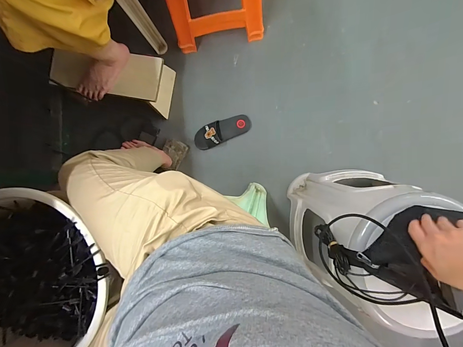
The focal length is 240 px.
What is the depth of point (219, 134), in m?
0.92
